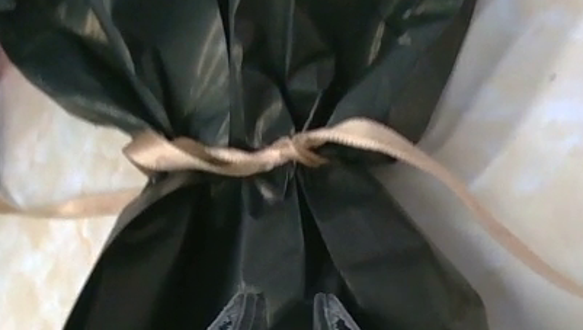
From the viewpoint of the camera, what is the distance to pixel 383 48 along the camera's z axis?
0.638ft

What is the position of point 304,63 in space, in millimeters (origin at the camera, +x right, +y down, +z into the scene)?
(4, -29, 182)

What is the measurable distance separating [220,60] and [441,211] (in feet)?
0.275

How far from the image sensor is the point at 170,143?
18.7 centimetres

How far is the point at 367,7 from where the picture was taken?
7.60 inches

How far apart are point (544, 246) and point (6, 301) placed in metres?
0.253

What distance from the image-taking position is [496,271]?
18.7cm

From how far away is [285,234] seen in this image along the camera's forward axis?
17.2cm

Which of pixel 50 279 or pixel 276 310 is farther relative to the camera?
pixel 50 279

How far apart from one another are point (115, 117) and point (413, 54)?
0.094 meters

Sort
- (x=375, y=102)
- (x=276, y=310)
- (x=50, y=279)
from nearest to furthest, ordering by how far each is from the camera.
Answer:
(x=276, y=310) → (x=375, y=102) → (x=50, y=279)

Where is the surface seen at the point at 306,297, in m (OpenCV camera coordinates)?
(0.004, 0.035, 0.162)

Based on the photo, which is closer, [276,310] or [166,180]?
[276,310]

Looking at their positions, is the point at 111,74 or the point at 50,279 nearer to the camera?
the point at 111,74

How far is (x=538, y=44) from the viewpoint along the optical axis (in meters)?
0.200

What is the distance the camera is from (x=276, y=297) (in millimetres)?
164

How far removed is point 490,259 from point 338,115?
0.064 m

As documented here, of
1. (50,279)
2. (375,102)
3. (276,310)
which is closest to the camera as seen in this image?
(276,310)

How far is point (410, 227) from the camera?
0.550 ft

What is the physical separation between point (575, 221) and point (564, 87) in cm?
4.1

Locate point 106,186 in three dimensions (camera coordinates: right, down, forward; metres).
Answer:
(-0.084, 0.010, 0.289)

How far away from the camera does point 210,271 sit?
192 millimetres

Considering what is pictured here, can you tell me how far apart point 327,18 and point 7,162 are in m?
0.222
